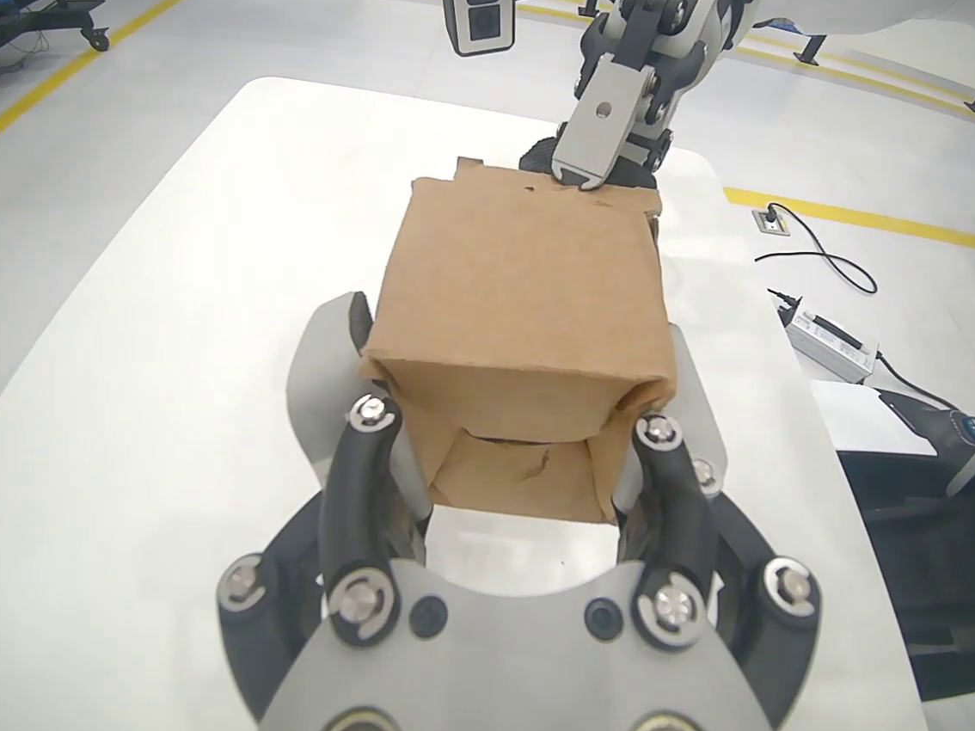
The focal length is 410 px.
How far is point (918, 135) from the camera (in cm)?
220.4
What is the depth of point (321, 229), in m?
0.36
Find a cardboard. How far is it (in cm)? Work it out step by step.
Location: (519, 340)
Edges: (376, 318), (674, 368)
Size in the image = √((674 - 376)² + (368 - 318)²) = 302 px
Actual size ≈ 7.0 cm
Distance from the camera = focal length × actual size / size in the image = 410 × 7.0 / 302 = 9.5 cm
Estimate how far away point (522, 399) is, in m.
0.10
